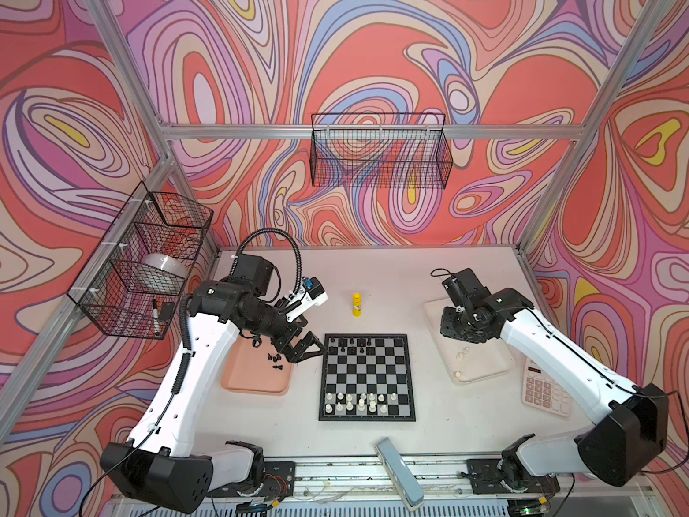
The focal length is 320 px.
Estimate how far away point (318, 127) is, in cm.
90.2
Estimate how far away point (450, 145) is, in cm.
99.0
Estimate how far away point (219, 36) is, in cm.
76.9
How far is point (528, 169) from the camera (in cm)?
105.6
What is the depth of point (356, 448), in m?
0.797
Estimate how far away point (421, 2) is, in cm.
74.4
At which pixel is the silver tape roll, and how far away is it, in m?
(165, 263), 0.749 m
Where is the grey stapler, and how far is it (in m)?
(406, 484), 0.695 m
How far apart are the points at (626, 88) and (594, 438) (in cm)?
86.6
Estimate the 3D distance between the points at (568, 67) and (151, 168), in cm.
114.1
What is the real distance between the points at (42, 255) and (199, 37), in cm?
59.5
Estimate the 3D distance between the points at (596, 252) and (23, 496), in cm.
134.5
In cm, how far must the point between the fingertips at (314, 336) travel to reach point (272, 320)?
13.7
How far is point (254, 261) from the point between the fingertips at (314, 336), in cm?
22.4
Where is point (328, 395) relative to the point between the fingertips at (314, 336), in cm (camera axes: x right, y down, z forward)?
1.9, 18.1, 14.7
